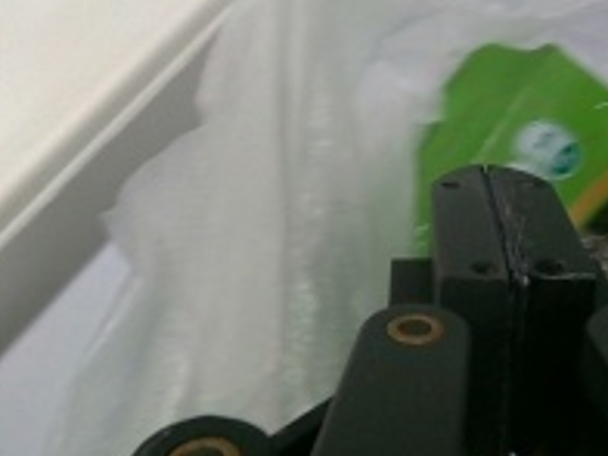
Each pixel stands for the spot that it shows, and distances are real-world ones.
range pixel (420, 420) to pixel (584, 196) - 7.6cm
pixel (584, 196) vs pixel (420, 420) closest - pixel (420, 420)
depth to pixel (302, 308) - 11.7cm
pixel (553, 4) or pixel (401, 156) in front - pixel (401, 156)
